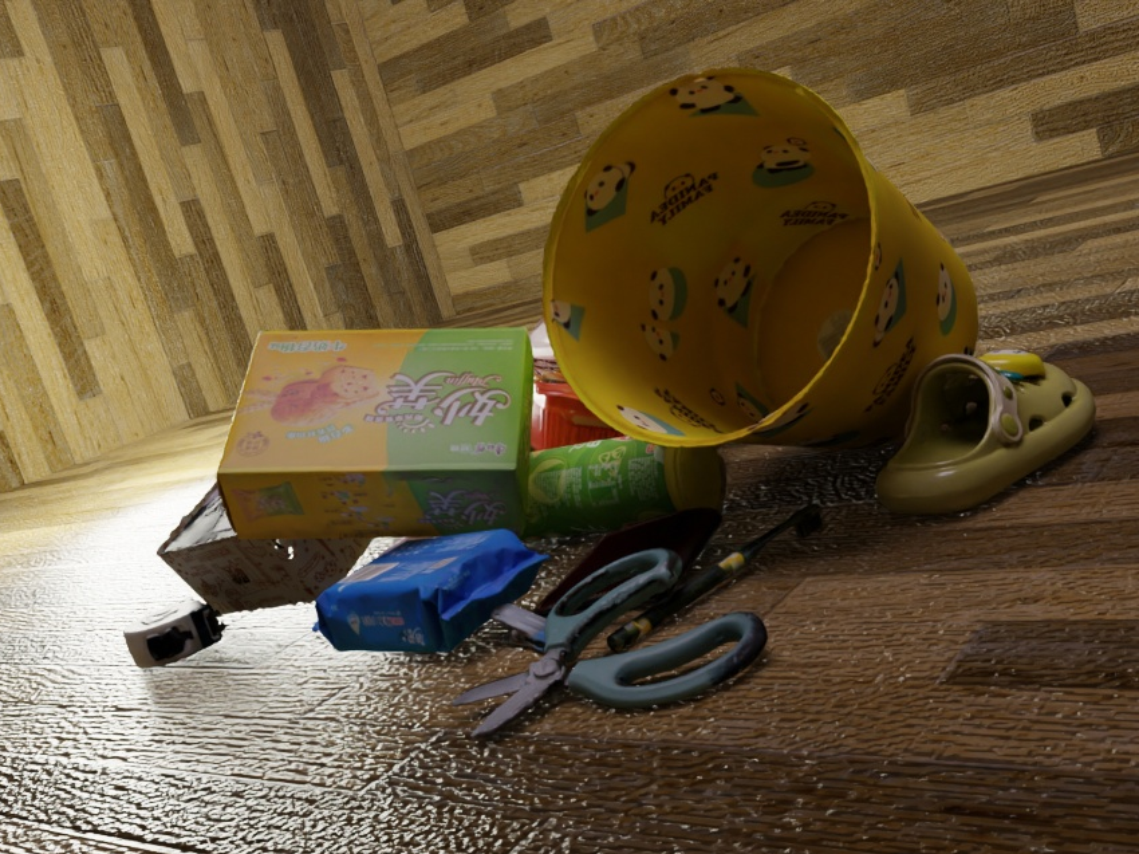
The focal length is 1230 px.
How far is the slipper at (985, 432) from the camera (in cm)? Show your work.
Edge pixels: (881, 504), (1083, 382)
Physical span across the view: about 14.9 cm
Span in pixels = sqrt((1083 - 881)^2 + (504 - 382)^2) = 236 px
Distance from the camera = focal length * physical span / span in pixels = 1230 * 14.9 / 236 = 77.7 cm
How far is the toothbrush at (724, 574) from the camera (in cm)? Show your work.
Edge pixels: (606, 646), (822, 510)
Physical span across the view: about 15.1 cm
Span in pixels = sqrt((822 - 606)^2 + (646 - 510)^2) = 255 px
Distance from the camera = focal length * physical span / span in pixels = 1230 * 15.1 / 255 = 72.8 cm
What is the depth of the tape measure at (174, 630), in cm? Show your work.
Edge pixels: (128, 651), (219, 616)
Physical span across the view: about 7.5 cm
Span in pixels = sqrt((219 - 128)^2 + (651 - 616)^2) = 97 px
Distance from the camera = focal length * physical span / span in pixels = 1230 * 7.5 / 97 = 95.1 cm
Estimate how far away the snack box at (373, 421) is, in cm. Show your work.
Edge pixels: (227, 437), (528, 433)
Physical span across the view: about 21.9 cm
Span in pixels = sqrt((528 - 227)^2 + (437 - 433)^2) = 301 px
Distance from the camera = focal length * physical span / span in pixels = 1230 * 21.9 / 301 = 89.5 cm
